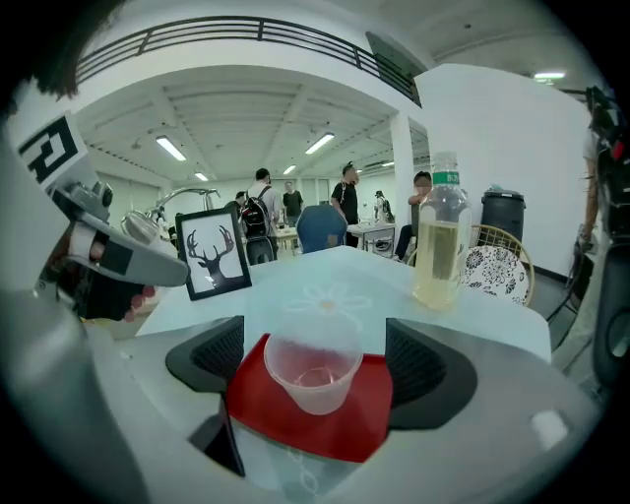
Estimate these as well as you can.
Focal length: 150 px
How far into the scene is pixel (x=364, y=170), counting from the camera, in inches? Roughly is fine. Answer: roughly 180 inches
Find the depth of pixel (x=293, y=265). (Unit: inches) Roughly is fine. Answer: roughly 17 inches
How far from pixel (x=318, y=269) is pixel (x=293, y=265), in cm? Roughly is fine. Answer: roughly 8 centimeters
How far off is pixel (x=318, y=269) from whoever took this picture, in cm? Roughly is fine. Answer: roughly 40 centimeters
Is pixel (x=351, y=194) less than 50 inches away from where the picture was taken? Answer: no
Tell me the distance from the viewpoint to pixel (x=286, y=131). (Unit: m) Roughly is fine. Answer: roughly 2.64 meters
